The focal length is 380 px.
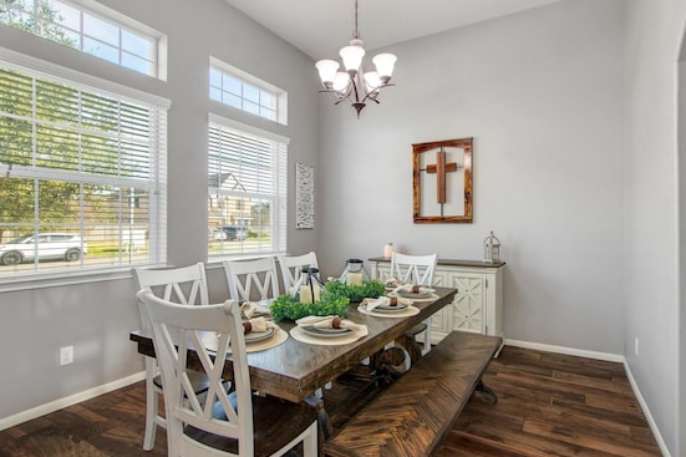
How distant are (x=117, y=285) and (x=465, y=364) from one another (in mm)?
2572

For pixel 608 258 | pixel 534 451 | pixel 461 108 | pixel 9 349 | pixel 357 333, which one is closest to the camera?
pixel 357 333

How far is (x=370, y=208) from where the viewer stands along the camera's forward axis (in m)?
4.69

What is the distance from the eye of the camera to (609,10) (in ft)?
11.0

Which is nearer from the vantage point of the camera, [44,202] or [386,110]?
[44,202]

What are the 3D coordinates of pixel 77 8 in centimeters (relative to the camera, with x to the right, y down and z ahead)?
(-188, -157, 278)

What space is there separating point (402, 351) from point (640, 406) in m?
1.64

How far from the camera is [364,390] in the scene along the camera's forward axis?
8.10ft

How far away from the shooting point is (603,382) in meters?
2.89

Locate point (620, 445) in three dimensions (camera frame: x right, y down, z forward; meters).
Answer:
(1.58, 1.23, 2.08)

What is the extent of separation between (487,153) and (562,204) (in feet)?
2.91

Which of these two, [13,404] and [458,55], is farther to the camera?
[458,55]

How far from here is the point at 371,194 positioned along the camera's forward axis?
4.68 metres

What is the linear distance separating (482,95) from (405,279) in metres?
2.17

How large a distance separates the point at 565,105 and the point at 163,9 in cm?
369

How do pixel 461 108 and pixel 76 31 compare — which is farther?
pixel 461 108

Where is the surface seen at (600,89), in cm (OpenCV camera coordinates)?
(237, -128, 339)

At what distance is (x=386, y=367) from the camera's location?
2.78 m

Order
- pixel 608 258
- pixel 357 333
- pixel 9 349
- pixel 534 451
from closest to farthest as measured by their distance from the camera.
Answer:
1. pixel 357 333
2. pixel 534 451
3. pixel 9 349
4. pixel 608 258

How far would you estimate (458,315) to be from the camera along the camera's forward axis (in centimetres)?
364

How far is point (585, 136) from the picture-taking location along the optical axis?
345 centimetres

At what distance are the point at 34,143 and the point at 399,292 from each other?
102 inches

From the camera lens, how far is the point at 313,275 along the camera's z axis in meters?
2.13
